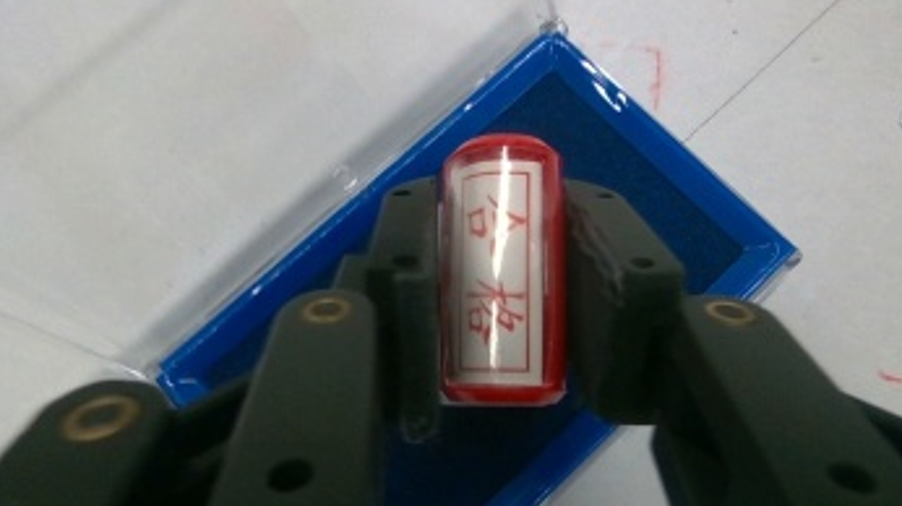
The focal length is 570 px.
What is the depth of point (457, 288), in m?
0.10
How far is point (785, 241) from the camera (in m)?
0.13
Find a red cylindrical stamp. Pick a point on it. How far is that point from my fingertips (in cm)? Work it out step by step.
Where the fingertips would meet: at (484, 257), depth ≈ 10.8 cm
Red cylindrical stamp: at (501, 220), depth ≈ 10.0 cm
Forward = object depth - fingertip depth = 10.0 - 10.8 = -0.8 cm
Right of the fingertips ≈ 0.3 cm
Down from the fingertips ≈ -0.6 cm
Distance = √(forward² + right² + down²) = √((-0.8)² + 0.3² + (-0.6)²) = 1.0 cm
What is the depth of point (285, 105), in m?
0.16
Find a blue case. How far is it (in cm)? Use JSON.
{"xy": [473, 481], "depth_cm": 12.7}
